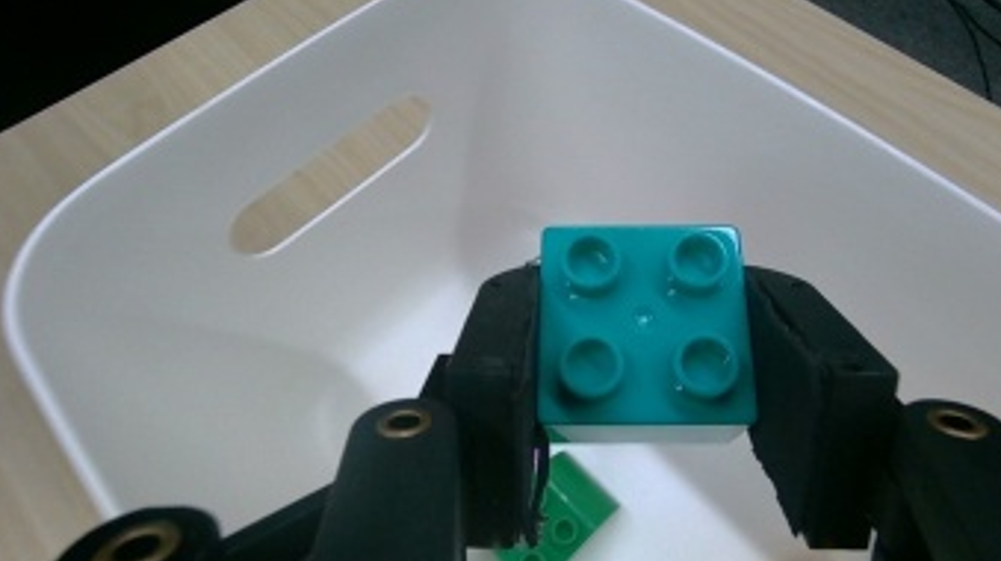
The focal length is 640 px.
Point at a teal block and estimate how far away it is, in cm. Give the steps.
Location: (642, 355)
Edge pixels: (646, 228), (646, 441)
Size in the image = 441 - 228 = 213 px
Real size: about 3.3 cm
Distance = focal length * real size / size in the image = 640 * 3.3 / 213 = 9.9 cm
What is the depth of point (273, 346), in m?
0.247
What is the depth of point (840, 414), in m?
0.072
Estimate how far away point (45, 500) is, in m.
0.268
